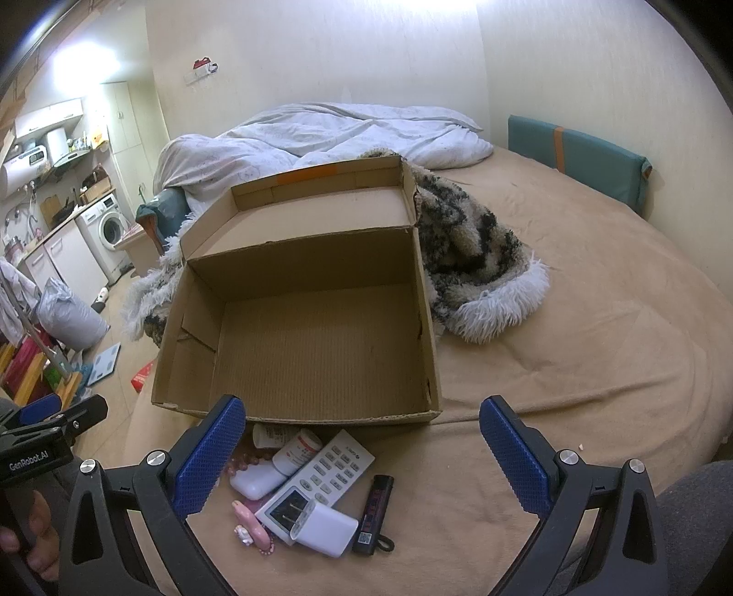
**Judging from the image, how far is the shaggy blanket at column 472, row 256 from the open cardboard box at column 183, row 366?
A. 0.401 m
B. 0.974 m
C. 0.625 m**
A. 0.401 m

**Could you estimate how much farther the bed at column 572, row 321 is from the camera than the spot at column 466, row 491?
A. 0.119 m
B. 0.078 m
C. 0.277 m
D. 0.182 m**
A. 0.119 m

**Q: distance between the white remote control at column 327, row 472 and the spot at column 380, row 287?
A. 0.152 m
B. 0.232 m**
B. 0.232 m

